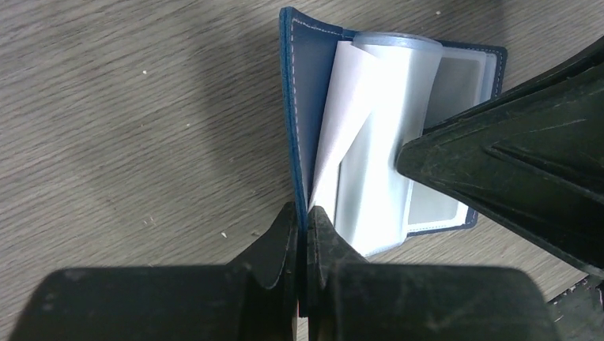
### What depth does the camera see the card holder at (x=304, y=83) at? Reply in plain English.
The depth is 12.2 centimetres.

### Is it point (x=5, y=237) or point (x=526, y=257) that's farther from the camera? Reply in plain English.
That's point (x=526, y=257).

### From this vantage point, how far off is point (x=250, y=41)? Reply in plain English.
Somewhere near 14.3 centimetres.

